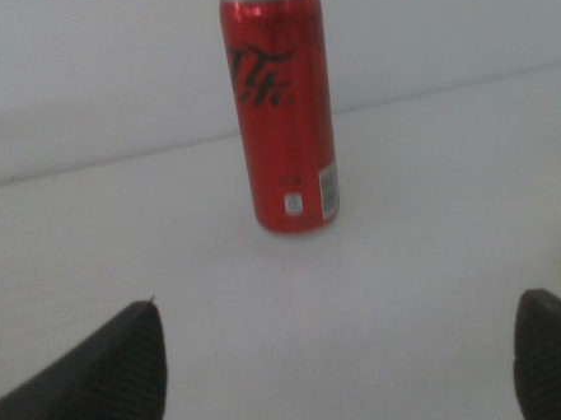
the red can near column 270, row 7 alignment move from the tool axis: Left by 2.7 cm; up by 5.1 cm.
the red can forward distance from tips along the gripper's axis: 18.9 cm.
